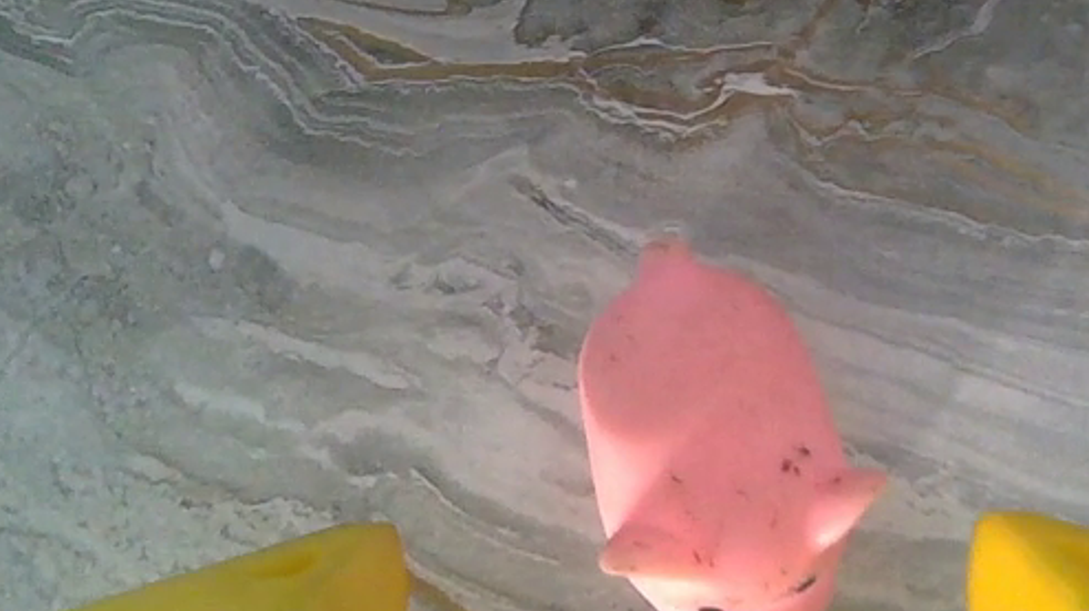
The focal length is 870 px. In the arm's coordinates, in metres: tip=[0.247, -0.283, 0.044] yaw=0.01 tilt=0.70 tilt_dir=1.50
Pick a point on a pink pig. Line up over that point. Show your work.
Pink pig: pixel (713, 459)
Going straight down, the gripper lands at: (678, 563)
Error right in the image ≈ 0.004 m
Error up in the image ≈ 0.011 m
Image right, in the arm's axes = (cos(yaw), sin(yaw)) = (cos(0.01), sin(0.01)) = (1.000, 0.010)
Image up, in the arm's axes = (-sin(yaw), cos(yaw)) = (-0.010, 1.000)
Move = error right × image right + error up × image up = 0.004 × (1.000, 0.010) + 0.011 × (-0.010, 1.000) = (0.004, 0.011) m
Target = tip + move = (0.247, -0.283) + (0.004, 0.011) = (0.251, -0.272) m
Length of the move = √(0.004² + 0.011²) = 0.012 m
Already lined up (within 0.02 m)? 0.012 < 0.02, so yes
